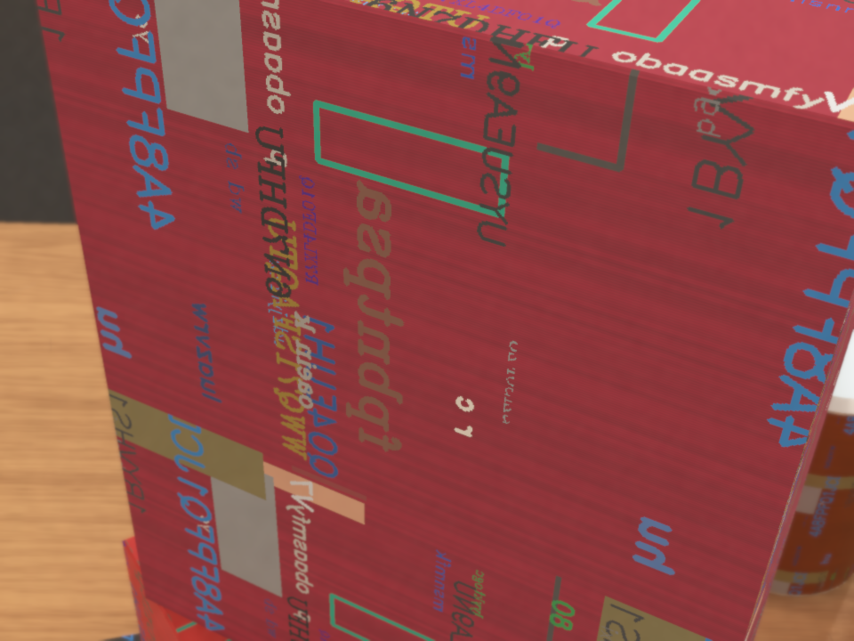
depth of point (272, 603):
321mm.
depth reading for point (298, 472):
283mm.
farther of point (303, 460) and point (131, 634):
Point (131, 634).
